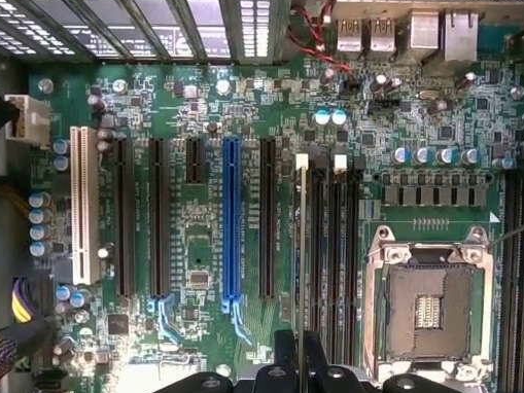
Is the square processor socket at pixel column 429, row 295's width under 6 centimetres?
yes
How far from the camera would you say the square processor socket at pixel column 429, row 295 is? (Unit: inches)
That's 9.3 inches.
